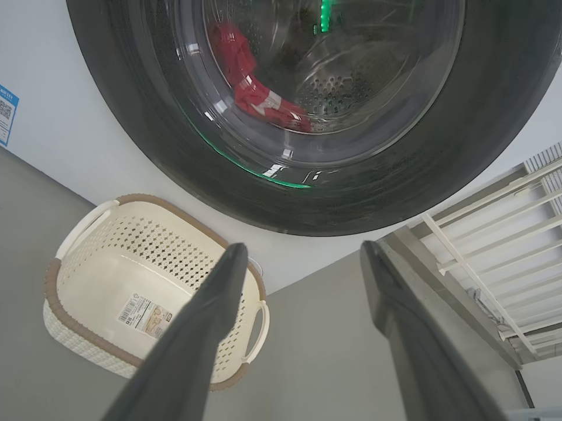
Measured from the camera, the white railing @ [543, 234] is 51.2 in away.
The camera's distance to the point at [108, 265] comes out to 19.1 in.
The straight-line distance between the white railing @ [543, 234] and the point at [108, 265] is 70.9 in.
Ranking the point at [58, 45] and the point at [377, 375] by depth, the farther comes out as the point at [377, 375].
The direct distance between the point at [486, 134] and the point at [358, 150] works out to 5.9 in.
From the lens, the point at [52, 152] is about 17.3 in away.
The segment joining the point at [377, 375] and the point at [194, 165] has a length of 32.6 in.
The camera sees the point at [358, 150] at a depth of 14.9 in.
